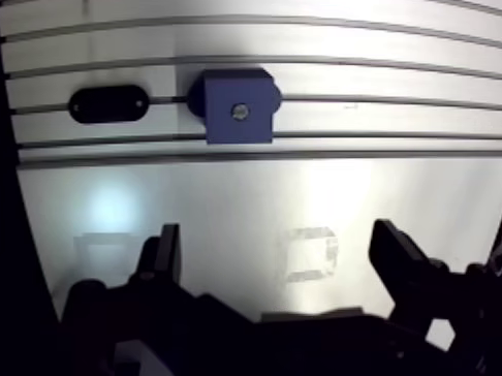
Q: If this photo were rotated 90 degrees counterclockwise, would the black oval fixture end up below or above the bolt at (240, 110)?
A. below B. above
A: A. below
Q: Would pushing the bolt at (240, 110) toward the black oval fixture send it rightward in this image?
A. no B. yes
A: A. no
